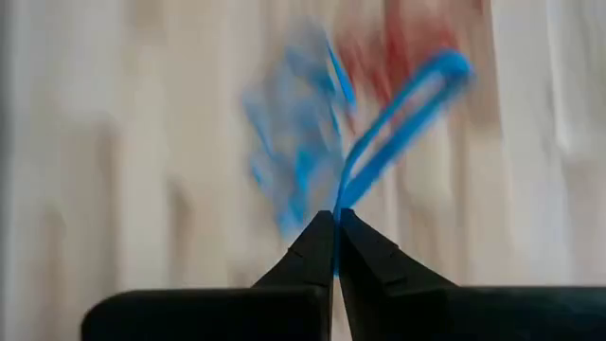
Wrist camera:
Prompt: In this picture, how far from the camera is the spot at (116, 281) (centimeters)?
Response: 23.8 cm

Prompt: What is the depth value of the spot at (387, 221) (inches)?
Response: 9.4 in

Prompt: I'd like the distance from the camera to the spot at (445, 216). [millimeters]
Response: 239 mm

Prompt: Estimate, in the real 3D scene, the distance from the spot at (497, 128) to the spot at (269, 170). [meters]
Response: 0.184 m

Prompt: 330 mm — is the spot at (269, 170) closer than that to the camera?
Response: yes

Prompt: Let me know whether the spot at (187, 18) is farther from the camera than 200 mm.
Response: yes

